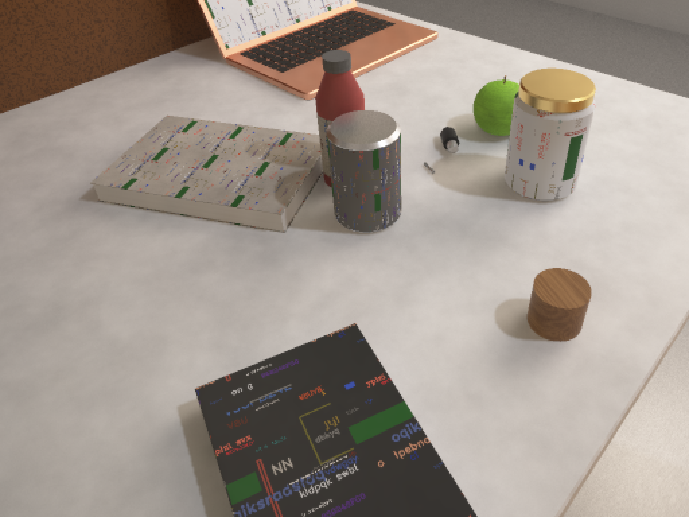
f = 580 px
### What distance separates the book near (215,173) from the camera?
669 mm

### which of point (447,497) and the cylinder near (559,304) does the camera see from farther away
the cylinder near (559,304)

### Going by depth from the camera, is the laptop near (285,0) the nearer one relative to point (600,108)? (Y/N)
N

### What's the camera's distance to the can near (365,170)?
554 mm

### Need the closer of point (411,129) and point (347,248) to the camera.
point (347,248)

